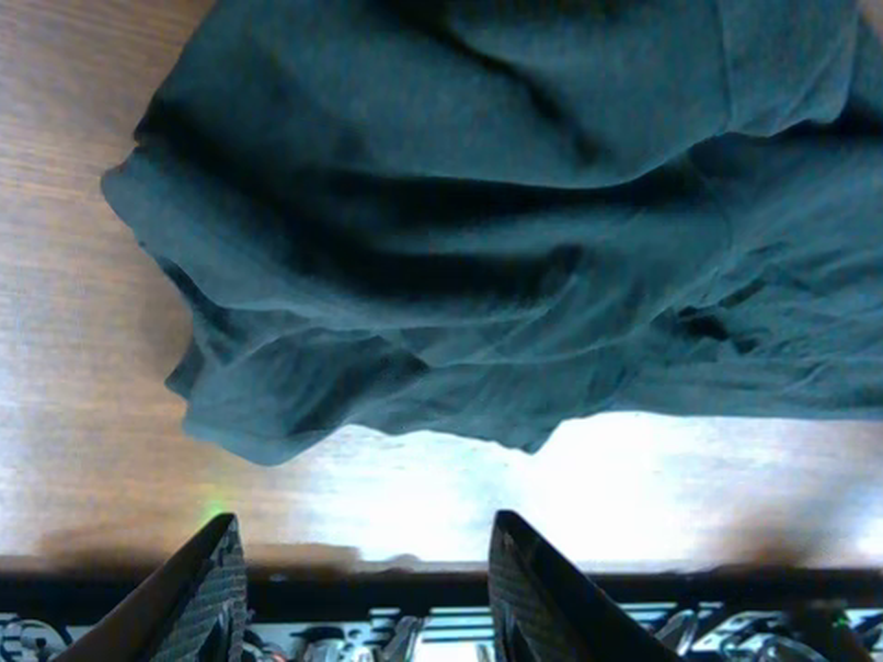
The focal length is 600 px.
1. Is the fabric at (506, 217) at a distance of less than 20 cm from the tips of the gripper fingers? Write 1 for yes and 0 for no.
1
